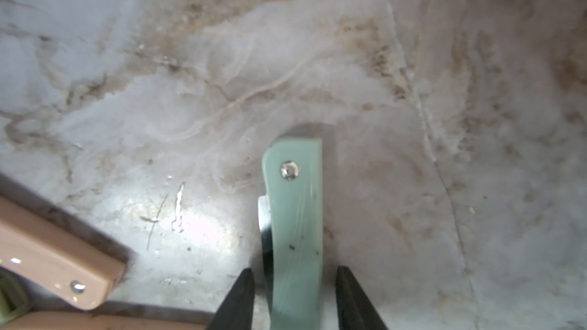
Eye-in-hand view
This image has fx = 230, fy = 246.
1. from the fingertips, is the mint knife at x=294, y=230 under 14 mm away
nope
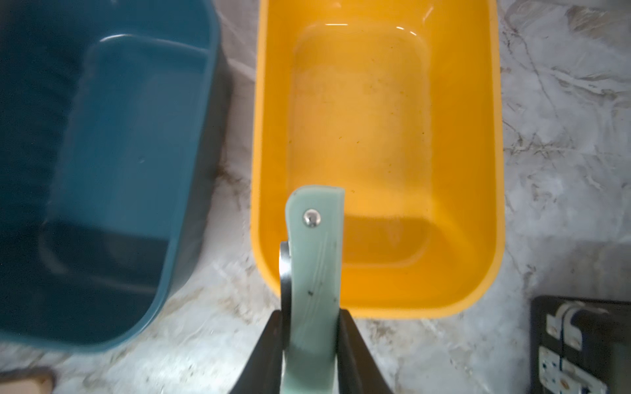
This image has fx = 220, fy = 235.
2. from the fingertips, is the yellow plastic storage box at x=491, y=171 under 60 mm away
nope
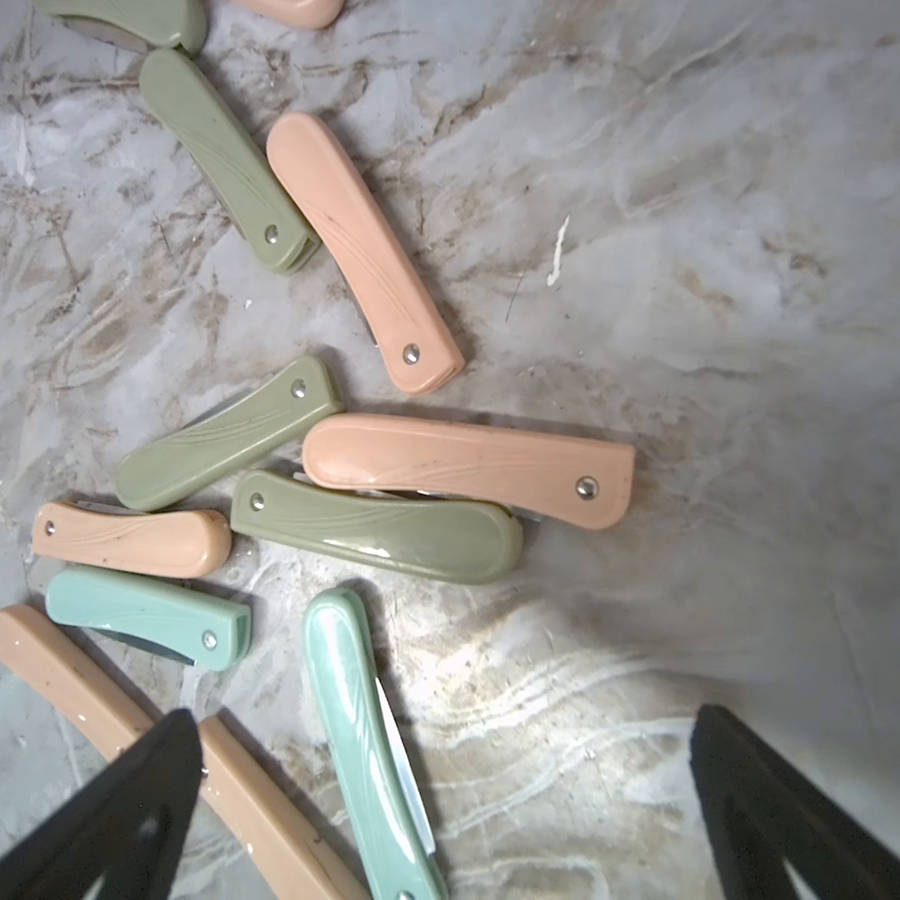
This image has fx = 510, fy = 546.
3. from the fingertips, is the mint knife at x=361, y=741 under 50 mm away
nope
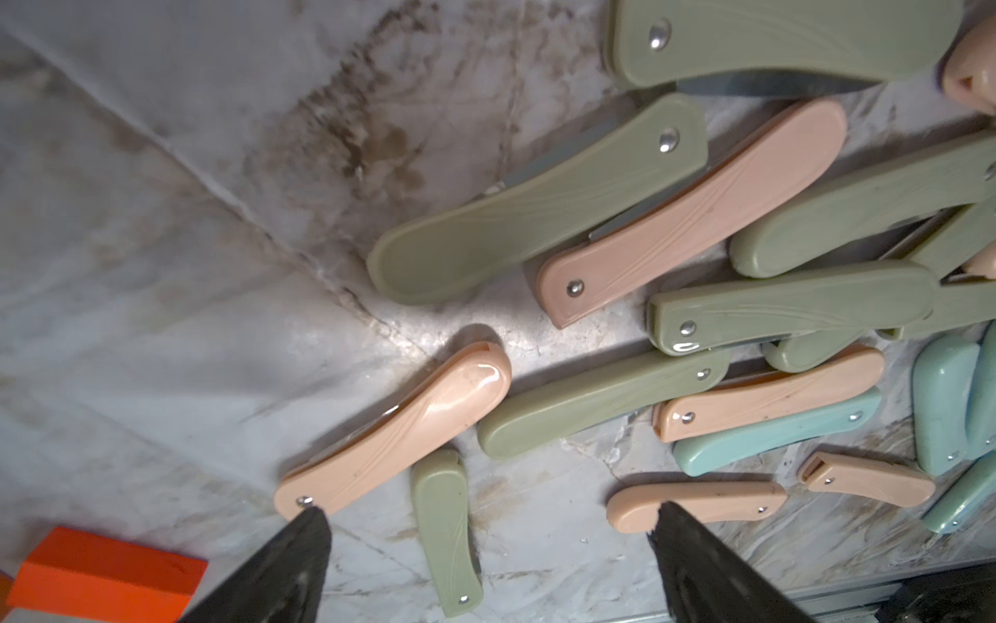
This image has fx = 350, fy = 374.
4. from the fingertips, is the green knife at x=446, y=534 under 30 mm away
nope
